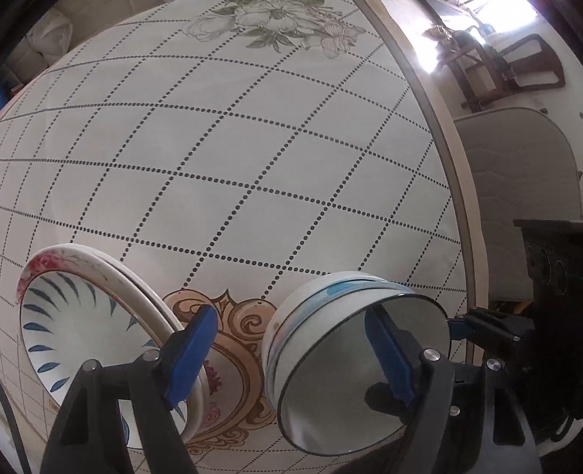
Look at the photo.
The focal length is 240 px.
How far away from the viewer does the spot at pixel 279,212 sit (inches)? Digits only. 7.2
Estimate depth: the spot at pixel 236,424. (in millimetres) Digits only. 183
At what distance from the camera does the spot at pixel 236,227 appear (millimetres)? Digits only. 175
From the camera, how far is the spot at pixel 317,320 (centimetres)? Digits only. 10.3
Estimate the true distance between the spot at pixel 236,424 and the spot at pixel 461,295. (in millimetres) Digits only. 304
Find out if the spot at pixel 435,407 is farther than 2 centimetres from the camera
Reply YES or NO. YES.
